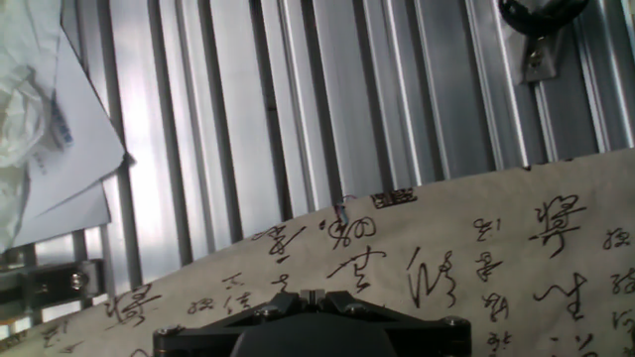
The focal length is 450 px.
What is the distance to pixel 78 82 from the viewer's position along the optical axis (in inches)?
13.69

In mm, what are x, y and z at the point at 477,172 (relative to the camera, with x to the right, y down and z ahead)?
(118, -2, 336)

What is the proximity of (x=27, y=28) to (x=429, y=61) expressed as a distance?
31.2cm

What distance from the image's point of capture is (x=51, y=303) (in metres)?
0.316

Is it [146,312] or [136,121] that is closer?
[146,312]

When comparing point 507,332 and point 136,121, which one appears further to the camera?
point 136,121

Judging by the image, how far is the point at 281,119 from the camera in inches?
13.51

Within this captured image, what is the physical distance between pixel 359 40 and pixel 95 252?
0.258 meters

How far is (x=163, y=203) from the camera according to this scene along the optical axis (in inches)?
13.44

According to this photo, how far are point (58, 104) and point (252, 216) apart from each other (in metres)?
0.174

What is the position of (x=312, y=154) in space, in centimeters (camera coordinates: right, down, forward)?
(-0.6, -1.6, 34.0)

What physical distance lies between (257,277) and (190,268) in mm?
48

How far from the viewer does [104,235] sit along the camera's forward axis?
341mm

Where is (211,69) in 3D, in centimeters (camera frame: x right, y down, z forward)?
(-8.4, -8.1, 34.9)

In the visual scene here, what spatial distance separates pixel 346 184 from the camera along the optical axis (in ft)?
1.109

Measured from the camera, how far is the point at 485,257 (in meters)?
0.328

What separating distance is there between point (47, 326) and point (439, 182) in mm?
294

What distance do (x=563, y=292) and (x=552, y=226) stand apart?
4.8 cm

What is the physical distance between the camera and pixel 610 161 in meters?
0.327

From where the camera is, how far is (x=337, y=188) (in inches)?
13.31
